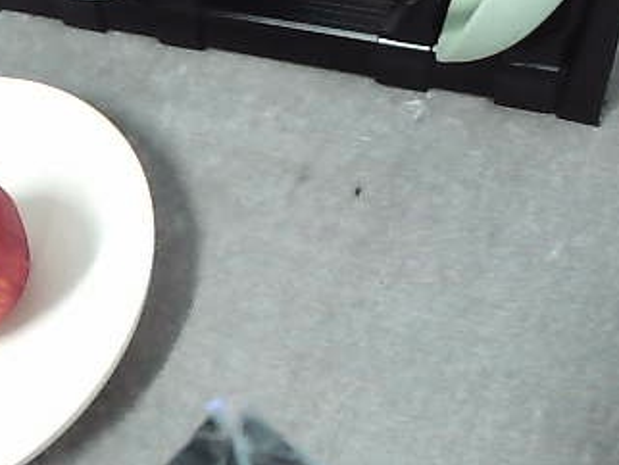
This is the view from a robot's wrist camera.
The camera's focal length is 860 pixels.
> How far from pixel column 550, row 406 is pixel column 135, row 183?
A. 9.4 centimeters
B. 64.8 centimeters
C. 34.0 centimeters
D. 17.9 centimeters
D
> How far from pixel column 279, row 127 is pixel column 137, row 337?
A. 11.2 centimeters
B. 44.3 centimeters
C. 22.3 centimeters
A
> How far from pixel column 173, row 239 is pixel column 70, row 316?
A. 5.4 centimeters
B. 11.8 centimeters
A
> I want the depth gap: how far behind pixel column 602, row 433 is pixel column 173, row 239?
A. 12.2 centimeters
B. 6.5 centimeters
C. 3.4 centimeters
B
